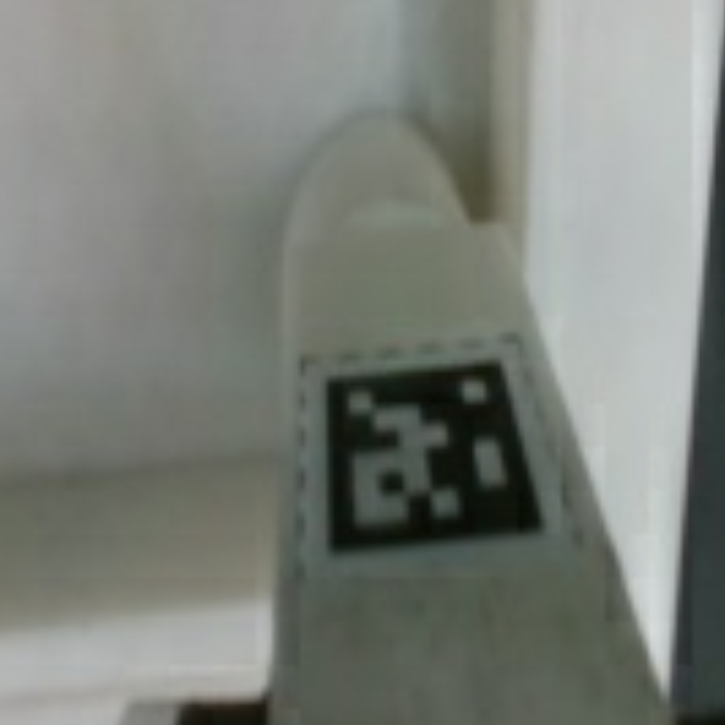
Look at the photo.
distance from camera to pixel (x=684, y=624) = 7.0 inches
distance from camera to pixel (x=406, y=215) = 4.8 inches
distance from camera to pixel (x=678, y=673) = 7.0 inches
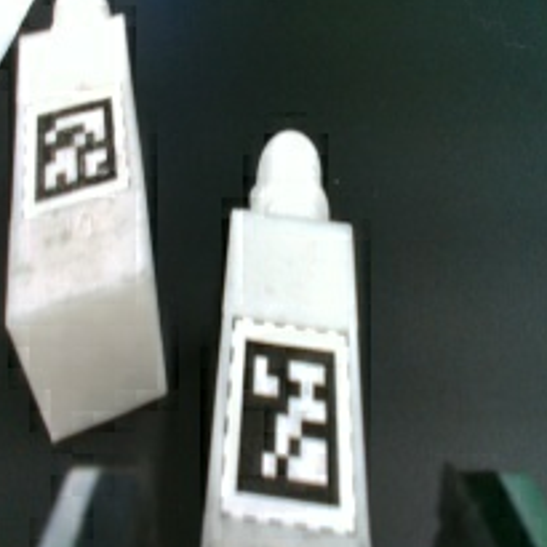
distance from camera to pixel (x=297, y=414) = 3.4 inches
distance from camera to pixel (x=510, y=172) = 6.6 inches
distance from camera to pixel (x=254, y=422) = 3.3 inches
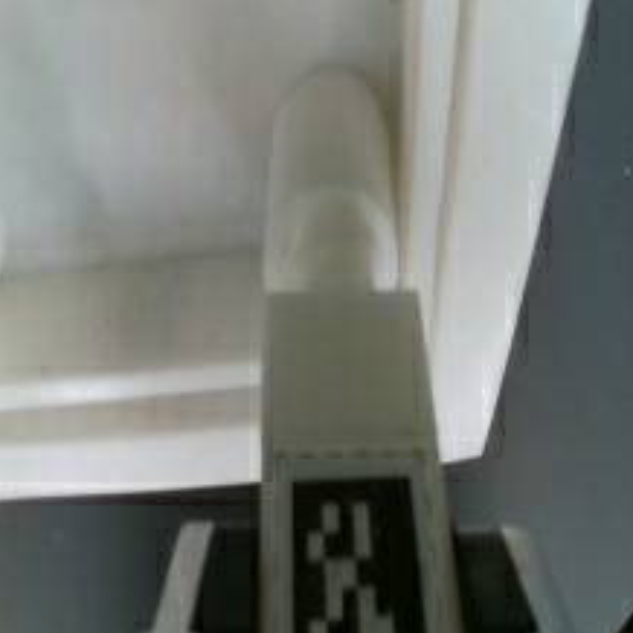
distance from camera to pixel (x=236, y=611) = 2.9 inches
distance from camera to pixel (x=271, y=21) = 4.6 inches
distance from camera to pixel (x=503, y=158) = 3.9 inches
